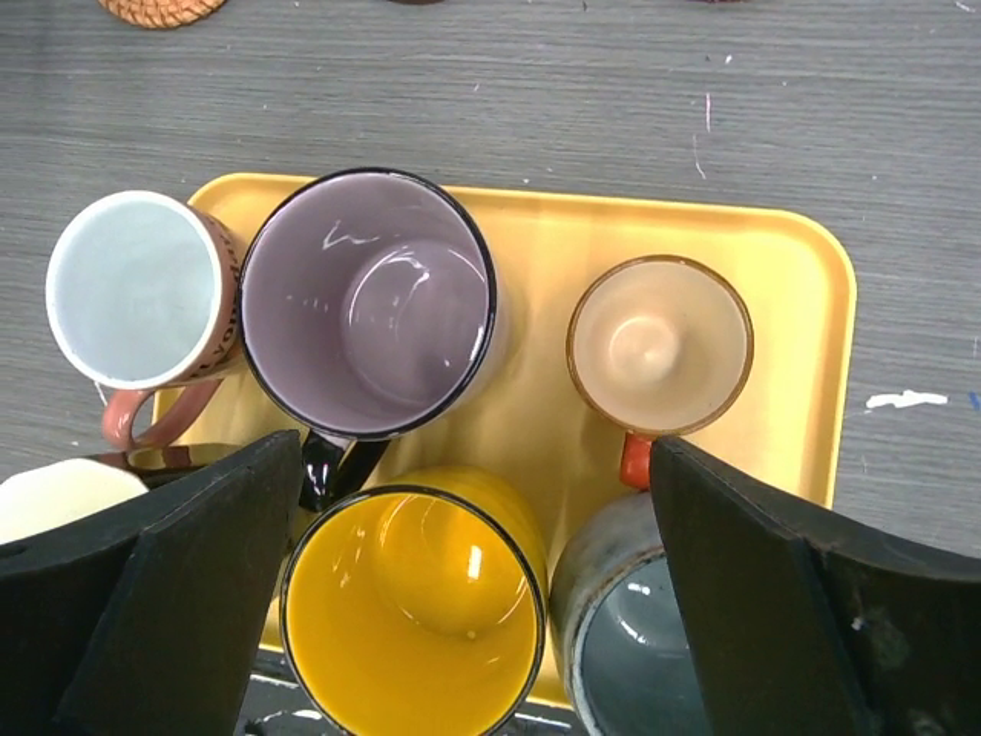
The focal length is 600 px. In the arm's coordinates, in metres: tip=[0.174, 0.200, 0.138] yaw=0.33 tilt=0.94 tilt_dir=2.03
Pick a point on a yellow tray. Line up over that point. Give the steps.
Yellow tray: at (529, 430)
Where the gripper would land: (524, 428)
Error right in the image ≈ 0.002 m
Error up in the image ≈ -0.001 m
Image right, in the arm's axes = (cos(yaw), sin(yaw)) = (cos(0.33), sin(0.33)) = (0.946, 0.324)
Image up, in the arm's axes = (-sin(yaw), cos(yaw)) = (-0.324, 0.946)
Move = error right · image right + error up · image up = 0.002 · (0.946, 0.324) + (-0.001) · (-0.324, 0.946) = (0.002, 0.000) m
Goal = tip + move = (0.174, 0.200) + (0.002, 0.000) = (0.176, 0.200) m
Distance to move = √(0.002² + 0.000²) = 0.002 m
Lined up already (within 0.02 m)? 0.002 < 0.02, so yes
